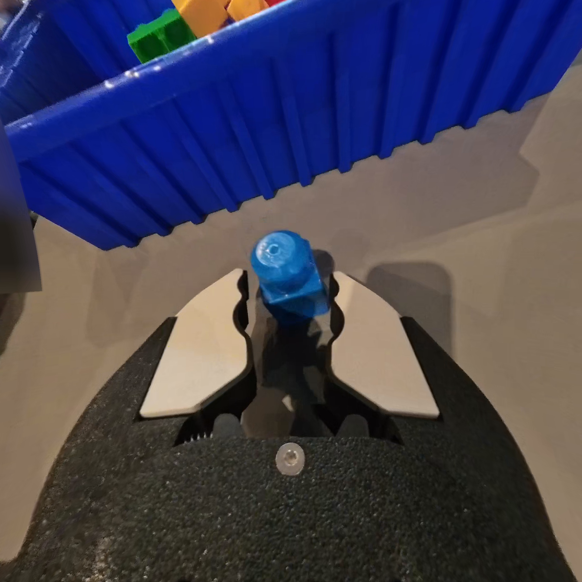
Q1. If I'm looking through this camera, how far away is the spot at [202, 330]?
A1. 0.085 metres

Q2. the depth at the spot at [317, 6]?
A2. 0.102 metres

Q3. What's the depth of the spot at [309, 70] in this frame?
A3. 0.129 metres

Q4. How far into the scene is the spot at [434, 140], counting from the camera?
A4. 0.187 metres

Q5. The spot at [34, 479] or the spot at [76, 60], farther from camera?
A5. the spot at [76, 60]

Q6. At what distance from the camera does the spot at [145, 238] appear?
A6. 0.217 metres

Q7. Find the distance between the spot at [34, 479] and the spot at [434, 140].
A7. 0.358 metres

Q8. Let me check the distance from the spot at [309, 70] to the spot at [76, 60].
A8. 0.305 metres

